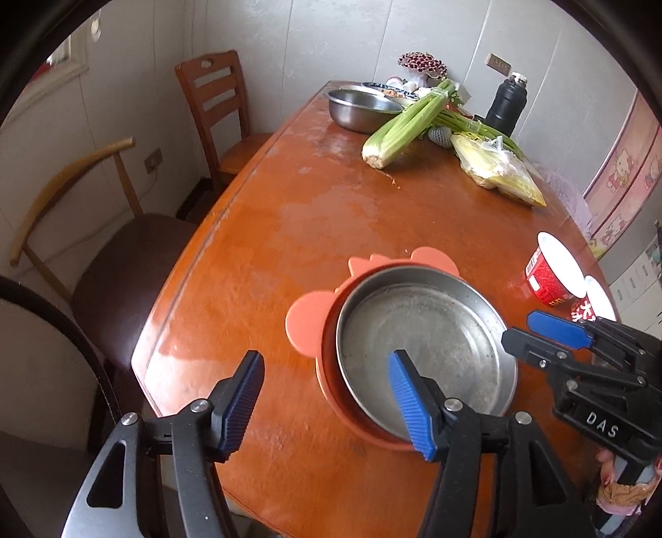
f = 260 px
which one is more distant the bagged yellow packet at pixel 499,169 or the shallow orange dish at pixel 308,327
bagged yellow packet
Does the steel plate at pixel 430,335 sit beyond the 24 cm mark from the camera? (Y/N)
N
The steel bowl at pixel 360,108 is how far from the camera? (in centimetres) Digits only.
36.5
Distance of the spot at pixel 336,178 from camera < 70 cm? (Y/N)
Y
